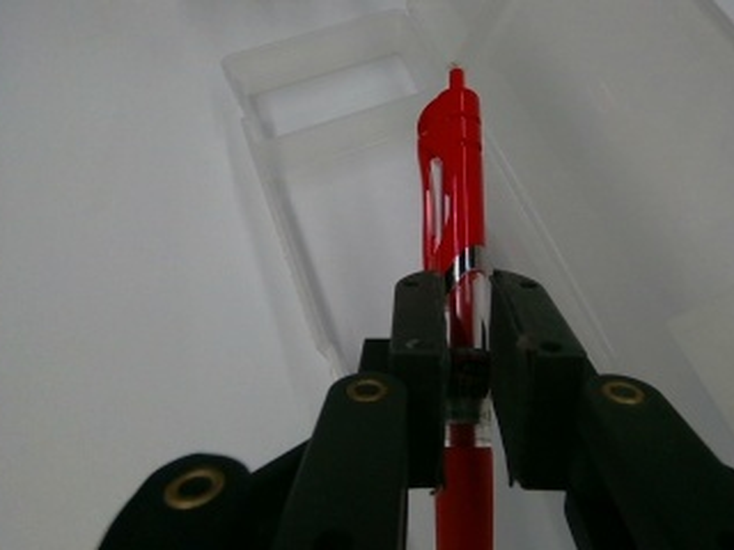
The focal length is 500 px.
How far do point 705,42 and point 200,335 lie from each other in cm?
23.2

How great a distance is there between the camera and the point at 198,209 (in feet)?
0.608

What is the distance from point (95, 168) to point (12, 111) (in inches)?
1.87

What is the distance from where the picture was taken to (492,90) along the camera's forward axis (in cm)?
19.6

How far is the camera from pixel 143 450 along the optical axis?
6.06 inches

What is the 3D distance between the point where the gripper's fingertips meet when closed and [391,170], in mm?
87

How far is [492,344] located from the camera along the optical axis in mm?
87

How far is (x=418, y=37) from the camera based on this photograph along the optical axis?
0.210 metres

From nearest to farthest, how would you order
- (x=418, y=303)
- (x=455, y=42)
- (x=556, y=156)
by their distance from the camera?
(x=418, y=303) → (x=556, y=156) → (x=455, y=42)

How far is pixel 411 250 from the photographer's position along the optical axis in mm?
172

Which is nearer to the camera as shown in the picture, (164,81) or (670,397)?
(670,397)

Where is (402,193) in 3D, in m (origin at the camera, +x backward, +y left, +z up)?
(-0.181, -0.013, 0.030)

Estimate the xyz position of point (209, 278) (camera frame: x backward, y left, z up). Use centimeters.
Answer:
(-17.4, 5.2, -0.1)

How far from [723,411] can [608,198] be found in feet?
0.261

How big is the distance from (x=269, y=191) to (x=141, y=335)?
64 millimetres

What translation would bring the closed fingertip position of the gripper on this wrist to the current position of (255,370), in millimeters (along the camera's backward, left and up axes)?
(-49, 54, -23)

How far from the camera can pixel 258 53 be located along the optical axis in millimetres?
195

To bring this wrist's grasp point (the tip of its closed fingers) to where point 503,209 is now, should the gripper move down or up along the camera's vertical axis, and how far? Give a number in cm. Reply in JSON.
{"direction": "up", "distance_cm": 3.0}

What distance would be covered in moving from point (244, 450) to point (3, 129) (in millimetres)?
160

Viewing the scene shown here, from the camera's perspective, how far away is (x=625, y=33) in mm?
203

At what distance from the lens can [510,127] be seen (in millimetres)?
189

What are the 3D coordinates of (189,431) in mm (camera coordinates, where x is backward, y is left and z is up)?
(-155, 53, -47)

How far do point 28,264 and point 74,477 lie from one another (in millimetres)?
76

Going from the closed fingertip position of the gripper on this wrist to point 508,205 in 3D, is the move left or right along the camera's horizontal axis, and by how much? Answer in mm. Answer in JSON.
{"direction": "right", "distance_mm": 31}

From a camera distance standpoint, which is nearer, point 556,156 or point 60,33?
point 556,156

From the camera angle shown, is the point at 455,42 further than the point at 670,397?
Yes

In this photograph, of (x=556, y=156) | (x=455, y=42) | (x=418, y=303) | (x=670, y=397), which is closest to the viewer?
(x=418, y=303)
